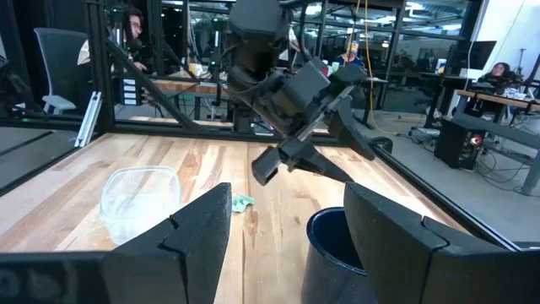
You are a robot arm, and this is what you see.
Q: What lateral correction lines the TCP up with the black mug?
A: 39 millimeters right
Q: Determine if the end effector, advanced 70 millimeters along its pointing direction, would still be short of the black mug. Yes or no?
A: no
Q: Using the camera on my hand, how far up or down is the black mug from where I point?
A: 104 millimeters down
